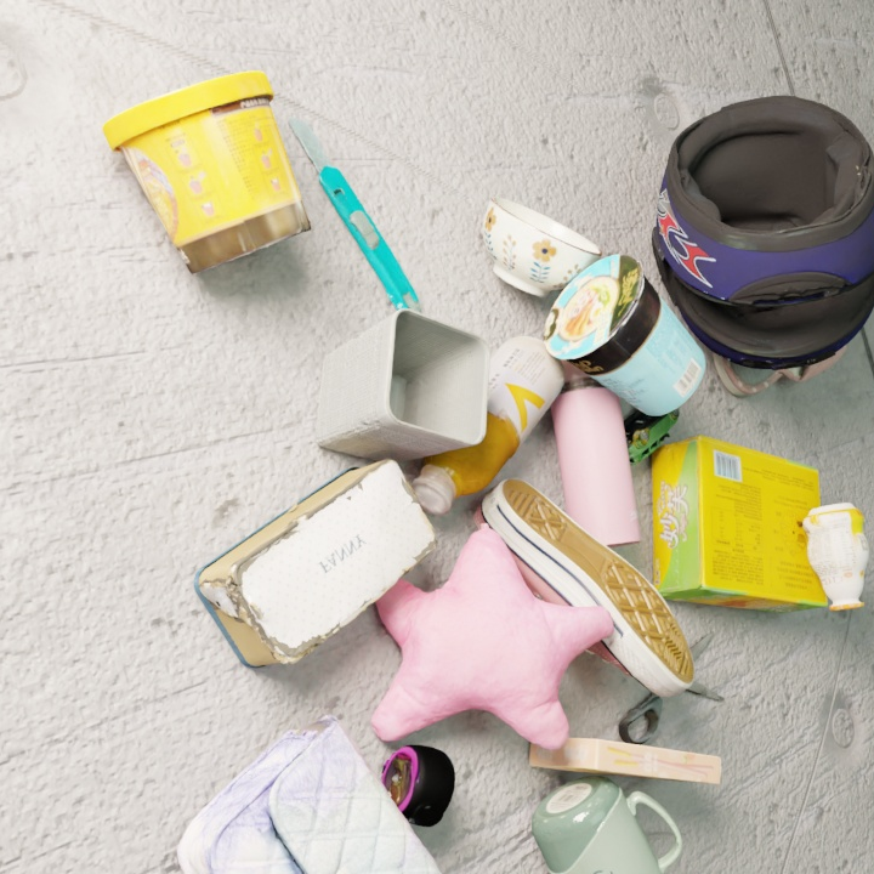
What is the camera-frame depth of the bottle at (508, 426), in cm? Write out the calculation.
Opposite edges: (543, 343), (427, 513)
Actual span across the view ≈ 17.5 cm
Span in pixels = √((543 − 427)² + (513 − 343)²) = 206 px
Focal length ≈ 1110 px
Depth = focal length × actual span / span in pixels = 1110 × 17.5 / 206 = 94.3 cm
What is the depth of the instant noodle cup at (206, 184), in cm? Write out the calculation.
Opposite edges: (180, 89), (242, 256)
Actual span across the view ≈ 12.7 cm
Span in pixels = √((242 − 180)² + (256 − 89)²) = 178 px
Depth = focal length × actual span / span in pixels = 1110 × 12.7 / 178 = 79.2 cm
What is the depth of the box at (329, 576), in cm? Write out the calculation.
Opposite edges: (223, 633), (416, 501)
Actual span across the view ≈ 17.3 cm
Span in pixels = √((416 − 223)² + (633 − 501)²) = 234 px
Depth = focal length × actual span / span in pixels = 1110 × 17.3 / 234 = 82.1 cm
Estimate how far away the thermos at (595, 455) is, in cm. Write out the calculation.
Opposite edges: (578, 369), (603, 544)
Actual span across the view ≈ 16.6 cm
Span in pixels = √((603 − 578)² + (544 − 369)²) = 177 px
Depth = focal length × actual span / span in pixels = 1110 × 16.6 / 177 = 104.1 cm
